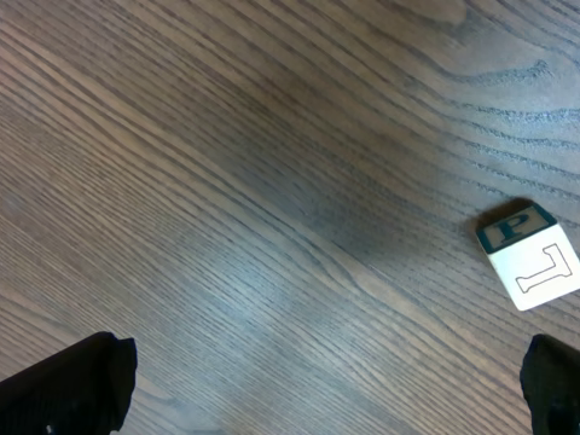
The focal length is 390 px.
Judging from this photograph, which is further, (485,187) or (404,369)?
(404,369)

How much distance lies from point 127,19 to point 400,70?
0.133 meters

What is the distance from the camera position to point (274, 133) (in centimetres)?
19.3

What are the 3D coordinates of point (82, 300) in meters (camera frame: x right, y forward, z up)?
(-0.134, 0.262, -0.054)

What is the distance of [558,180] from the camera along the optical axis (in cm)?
16.7

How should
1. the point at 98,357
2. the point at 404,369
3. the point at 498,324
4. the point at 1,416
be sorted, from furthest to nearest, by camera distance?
1. the point at 404,369
2. the point at 498,324
3. the point at 98,357
4. the point at 1,416

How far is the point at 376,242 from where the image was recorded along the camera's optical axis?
19.8 centimetres

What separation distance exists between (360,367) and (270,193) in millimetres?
114

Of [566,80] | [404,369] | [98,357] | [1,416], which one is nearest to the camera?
[1,416]

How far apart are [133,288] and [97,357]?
0.172 metres

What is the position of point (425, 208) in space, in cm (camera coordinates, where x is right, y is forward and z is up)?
(6.6, 18.6, 0.4)

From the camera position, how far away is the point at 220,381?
255mm

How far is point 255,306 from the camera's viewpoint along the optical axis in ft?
0.753

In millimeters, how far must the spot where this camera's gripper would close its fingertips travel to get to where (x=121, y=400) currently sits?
46

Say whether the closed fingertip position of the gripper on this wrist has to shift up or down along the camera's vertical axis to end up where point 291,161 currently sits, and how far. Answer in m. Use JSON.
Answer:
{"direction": "up", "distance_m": 0.062}

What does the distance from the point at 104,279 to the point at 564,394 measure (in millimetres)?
246

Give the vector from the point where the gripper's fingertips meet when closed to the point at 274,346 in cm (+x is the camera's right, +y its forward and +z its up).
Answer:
(-1.3, 14.0, -4.3)

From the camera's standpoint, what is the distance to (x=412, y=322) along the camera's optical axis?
0.207 meters

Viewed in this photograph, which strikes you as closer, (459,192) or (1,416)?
(1,416)

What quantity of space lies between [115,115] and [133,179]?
0.035 m

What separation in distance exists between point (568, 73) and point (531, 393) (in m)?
0.134

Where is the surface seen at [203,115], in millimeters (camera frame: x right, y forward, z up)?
(-43, 200, 51)

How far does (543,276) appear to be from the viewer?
0.500ft

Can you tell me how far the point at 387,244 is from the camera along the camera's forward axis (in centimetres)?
19.7

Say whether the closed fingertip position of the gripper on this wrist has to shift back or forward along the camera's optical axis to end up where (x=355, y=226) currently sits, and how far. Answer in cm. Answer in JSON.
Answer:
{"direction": "forward", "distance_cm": 10.3}

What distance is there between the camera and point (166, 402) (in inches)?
10.81

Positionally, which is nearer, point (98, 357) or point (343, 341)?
point (98, 357)
